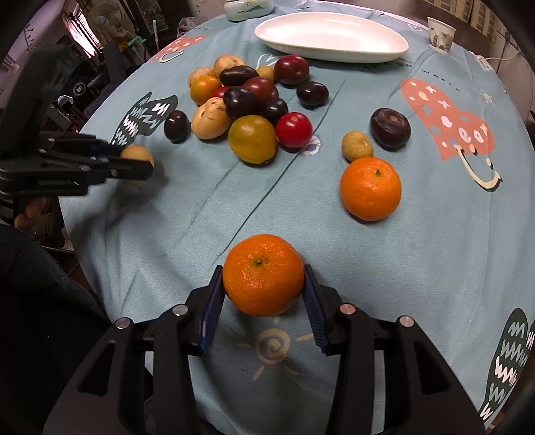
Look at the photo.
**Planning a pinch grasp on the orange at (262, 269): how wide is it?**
The real width of the orange at (262, 269) is roughly 4 centimetres.

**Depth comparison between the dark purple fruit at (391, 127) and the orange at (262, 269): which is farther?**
Of the dark purple fruit at (391, 127) and the orange at (262, 269), the one farther from the camera is the dark purple fruit.

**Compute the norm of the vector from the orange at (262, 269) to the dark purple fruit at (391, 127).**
The actual distance between the orange at (262, 269) and the dark purple fruit at (391, 127) is close to 16 centimetres.

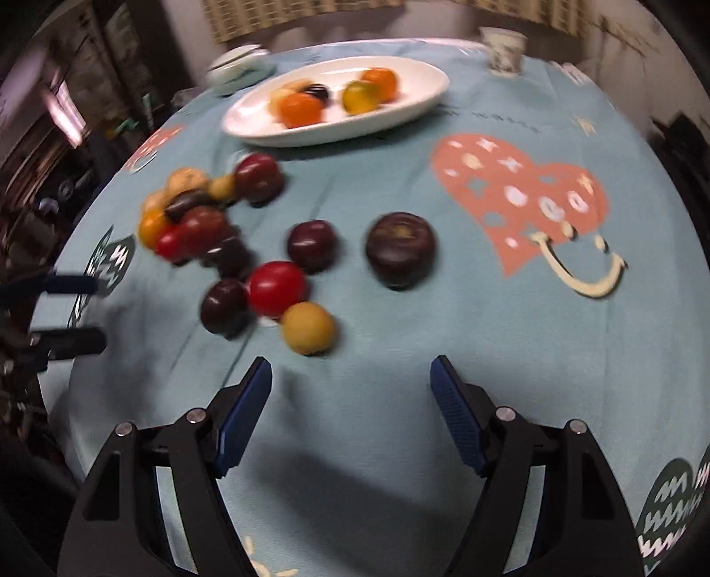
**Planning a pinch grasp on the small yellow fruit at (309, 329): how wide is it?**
The real width of the small yellow fruit at (309, 329) is roughly 3 centimetres.

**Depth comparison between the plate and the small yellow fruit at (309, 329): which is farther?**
Of the plate and the small yellow fruit at (309, 329), the one farther from the camera is the plate.

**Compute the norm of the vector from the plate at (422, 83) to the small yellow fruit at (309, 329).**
The actual distance between the plate at (422, 83) and the small yellow fruit at (309, 329) is close to 30 centimetres.

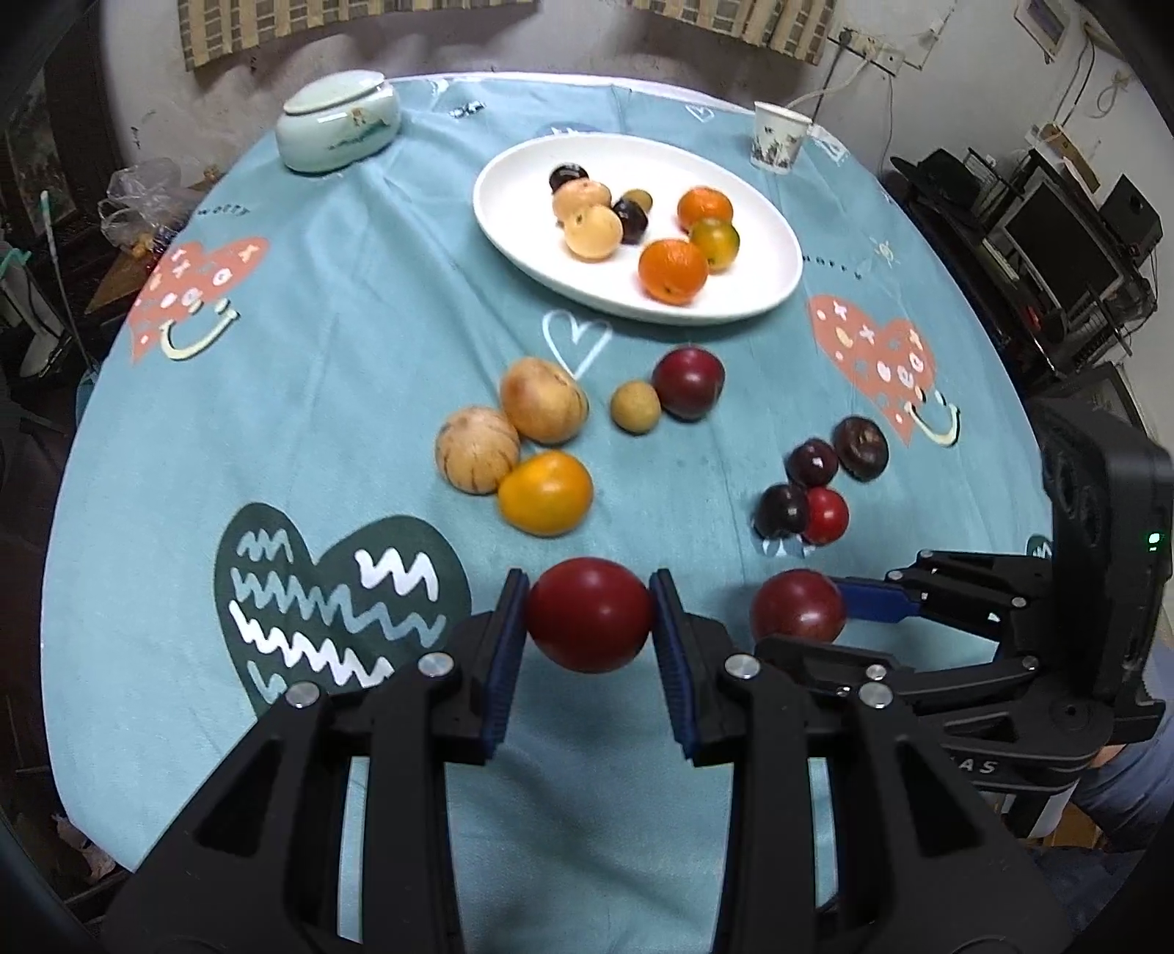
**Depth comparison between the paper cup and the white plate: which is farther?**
Of the paper cup and the white plate, the one farther from the camera is the paper cup.

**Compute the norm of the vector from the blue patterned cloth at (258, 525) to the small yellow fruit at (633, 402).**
The actual distance between the blue patterned cloth at (258, 525) and the small yellow fruit at (633, 402) is close to 21 centimetres.

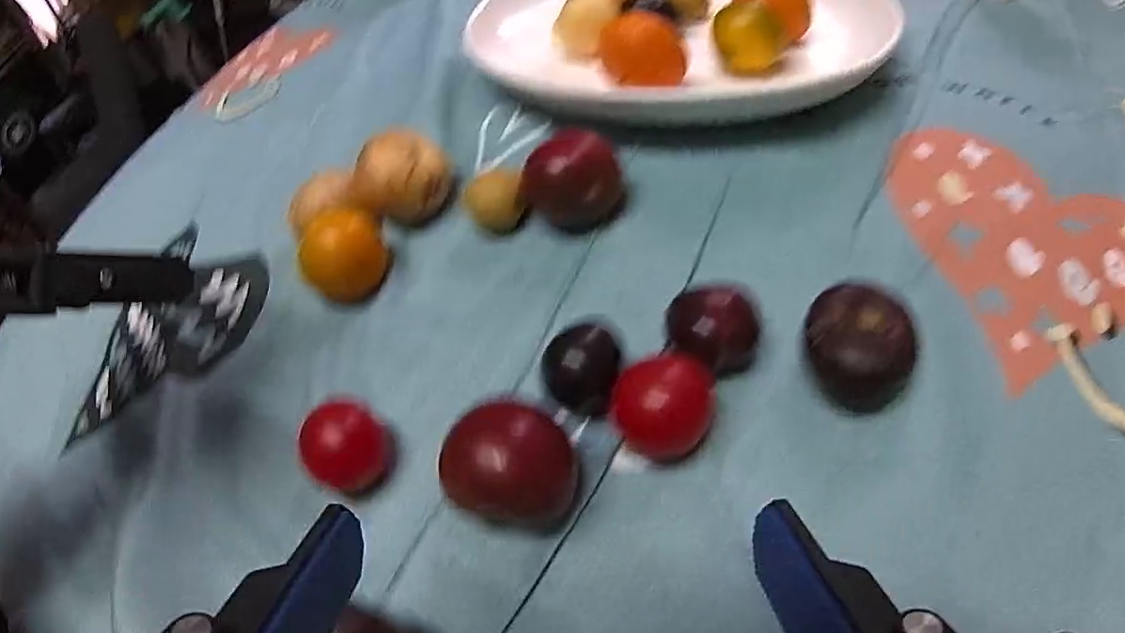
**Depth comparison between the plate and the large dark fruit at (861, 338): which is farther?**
Of the plate and the large dark fruit at (861, 338), the one farther from the camera is the plate.

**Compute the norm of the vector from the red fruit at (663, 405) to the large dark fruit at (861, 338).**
The actual distance between the red fruit at (663, 405) and the large dark fruit at (861, 338) is close to 7 centimetres.

